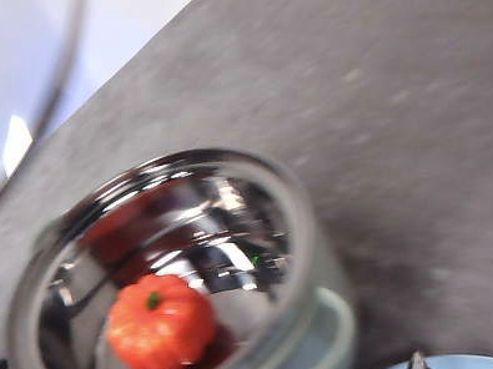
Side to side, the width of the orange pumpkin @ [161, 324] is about 80 mm.
